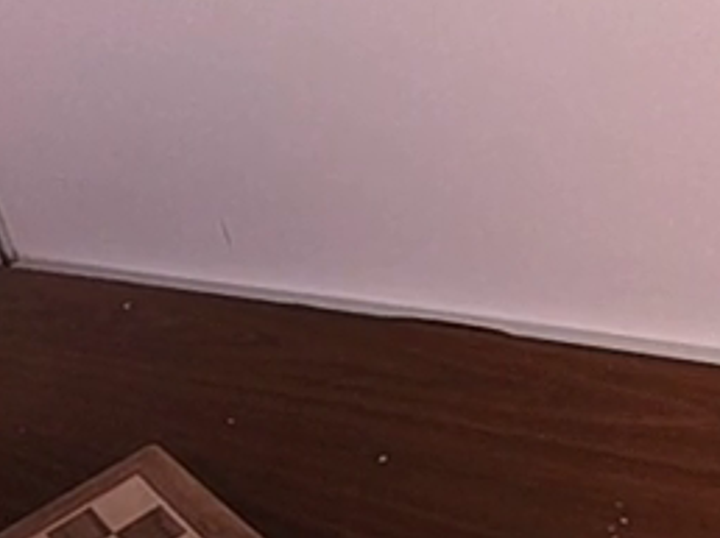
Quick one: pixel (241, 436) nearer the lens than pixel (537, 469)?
no
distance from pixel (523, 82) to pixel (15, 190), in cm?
52.9 cm
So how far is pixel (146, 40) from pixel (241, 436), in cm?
31.1 cm
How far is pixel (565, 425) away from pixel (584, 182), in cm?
14.9 cm
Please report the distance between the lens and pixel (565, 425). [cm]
52.2 cm
